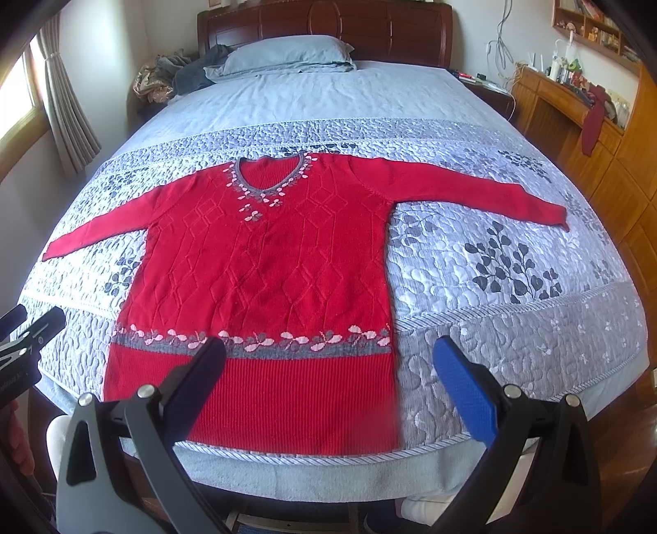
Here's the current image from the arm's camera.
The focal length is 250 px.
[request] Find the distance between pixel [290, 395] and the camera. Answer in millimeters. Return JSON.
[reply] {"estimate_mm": 247}
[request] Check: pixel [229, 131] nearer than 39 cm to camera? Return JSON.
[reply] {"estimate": false}
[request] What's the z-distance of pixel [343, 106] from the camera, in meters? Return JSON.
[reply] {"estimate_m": 0.736}
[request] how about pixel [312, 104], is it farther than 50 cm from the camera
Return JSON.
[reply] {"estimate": true}
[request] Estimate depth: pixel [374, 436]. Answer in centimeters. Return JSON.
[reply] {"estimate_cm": 22.1}
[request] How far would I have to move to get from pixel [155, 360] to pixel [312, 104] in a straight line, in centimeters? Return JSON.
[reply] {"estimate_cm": 88.4}
